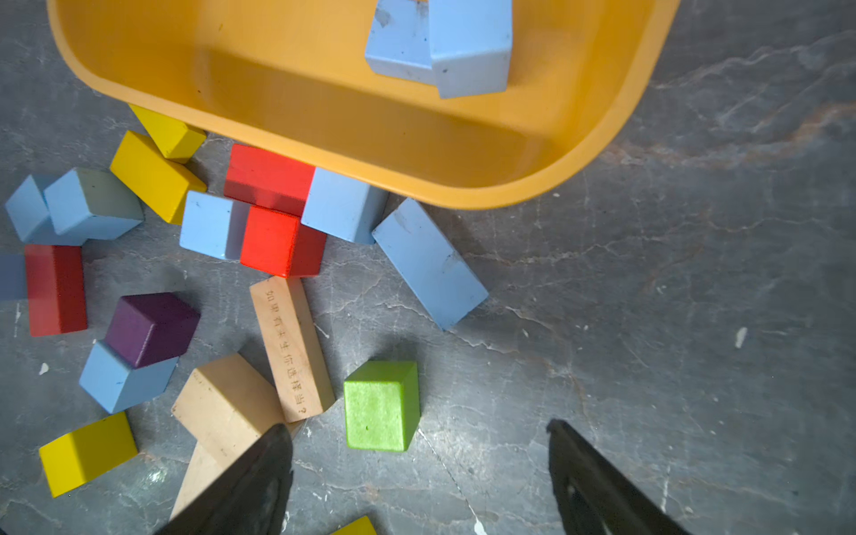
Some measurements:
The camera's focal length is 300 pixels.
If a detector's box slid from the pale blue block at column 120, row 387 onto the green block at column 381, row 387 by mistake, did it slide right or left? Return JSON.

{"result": "right"}

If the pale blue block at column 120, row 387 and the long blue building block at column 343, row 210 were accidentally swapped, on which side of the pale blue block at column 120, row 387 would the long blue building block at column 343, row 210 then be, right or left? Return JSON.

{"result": "left"}

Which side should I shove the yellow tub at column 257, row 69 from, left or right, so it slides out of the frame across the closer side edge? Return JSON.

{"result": "right"}

